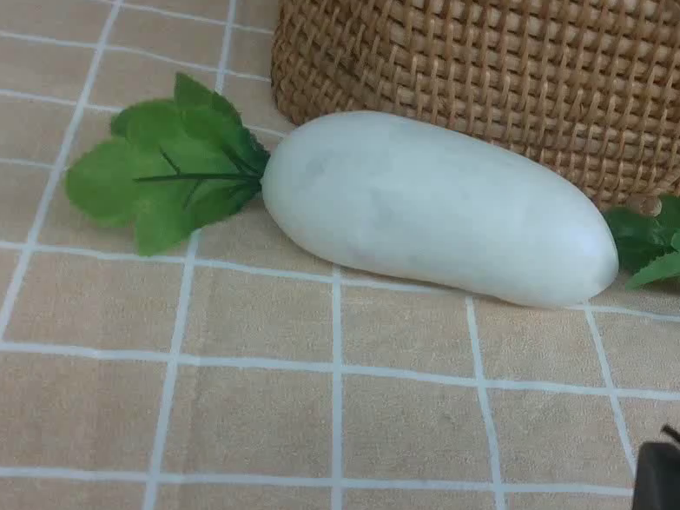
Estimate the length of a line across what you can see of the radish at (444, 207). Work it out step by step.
Actual size ≈ 5.5 cm
Edge pixels: (426, 280), (463, 134)
Size in the image = sqrt((463 - 426)^2 + (280 - 134)^2) = 151 px
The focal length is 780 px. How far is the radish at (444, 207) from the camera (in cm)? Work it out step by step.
Distance from the camera = focal length * actual size / size in the image = 780 * 5.5 / 151 = 28.4 cm
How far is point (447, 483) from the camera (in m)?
0.243
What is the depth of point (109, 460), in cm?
21.5
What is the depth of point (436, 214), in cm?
26.9
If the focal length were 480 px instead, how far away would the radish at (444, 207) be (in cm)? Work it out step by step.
Distance from the camera = focal length * actual size / size in the image = 480 * 5.5 / 151 = 17.5 cm
